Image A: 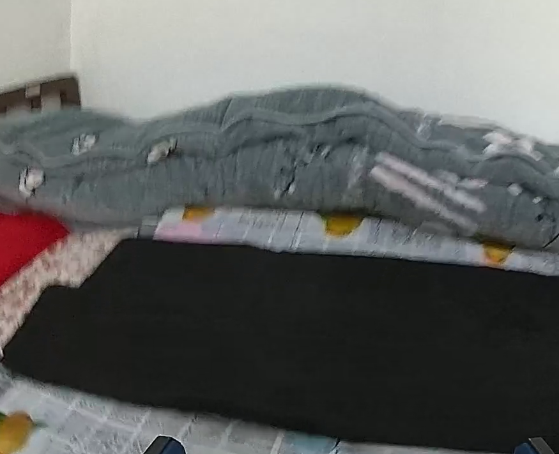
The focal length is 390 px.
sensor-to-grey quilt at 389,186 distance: 56.1 cm
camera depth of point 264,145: 68.6 cm
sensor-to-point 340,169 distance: 60.1 cm
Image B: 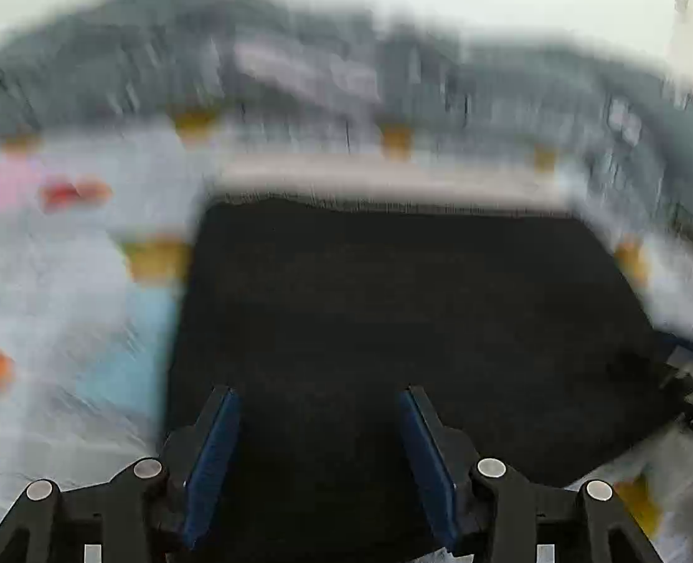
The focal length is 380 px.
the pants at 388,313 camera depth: 19.3 cm
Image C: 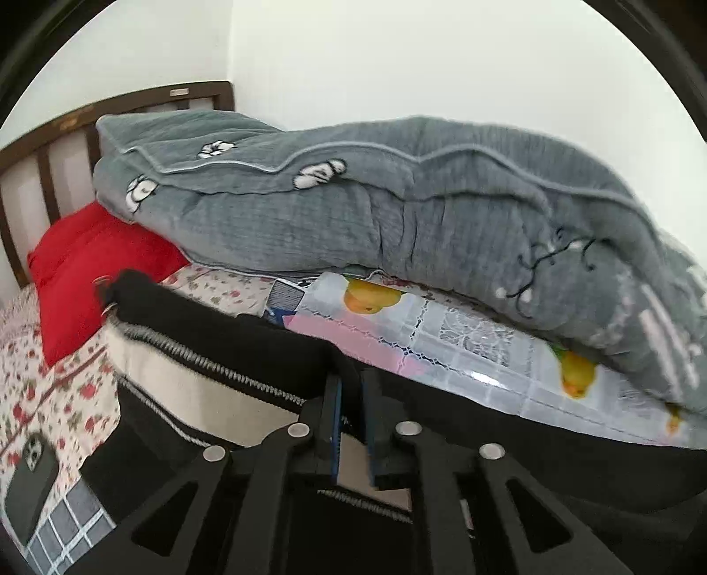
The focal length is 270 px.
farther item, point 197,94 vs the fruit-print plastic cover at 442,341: point 197,94
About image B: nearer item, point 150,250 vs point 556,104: point 150,250
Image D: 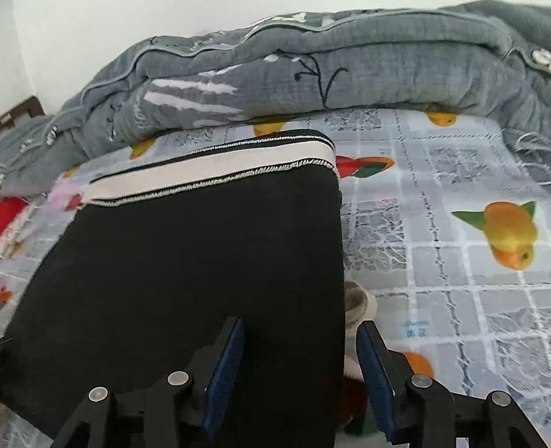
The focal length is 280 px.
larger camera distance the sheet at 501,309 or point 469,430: the sheet at 501,309
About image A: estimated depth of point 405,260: 52.5 cm
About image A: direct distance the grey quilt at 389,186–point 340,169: 8.2 cm
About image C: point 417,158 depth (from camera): 27.5 cm
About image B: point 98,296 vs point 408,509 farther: point 98,296
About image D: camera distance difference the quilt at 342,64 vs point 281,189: 13.5 cm
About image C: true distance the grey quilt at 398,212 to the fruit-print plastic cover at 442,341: 15.3 cm
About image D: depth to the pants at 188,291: 14.9 cm
